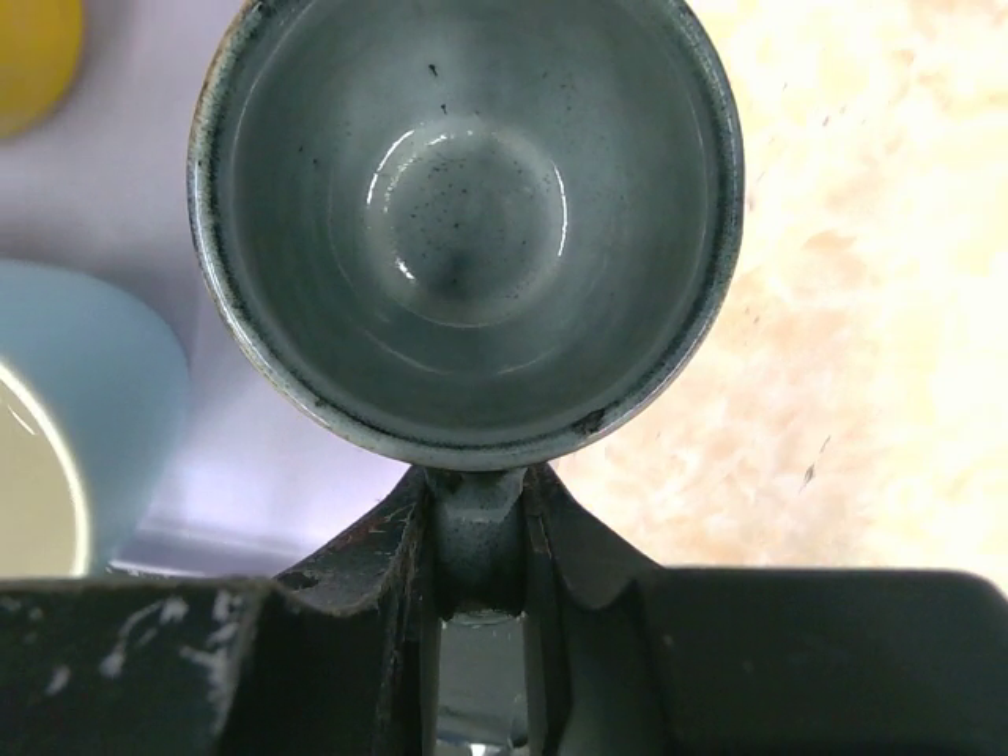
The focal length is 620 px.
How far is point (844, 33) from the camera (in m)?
0.219
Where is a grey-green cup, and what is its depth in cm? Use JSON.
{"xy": [466, 205], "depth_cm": 12.6}
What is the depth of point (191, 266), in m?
0.199
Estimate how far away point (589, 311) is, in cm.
12.0
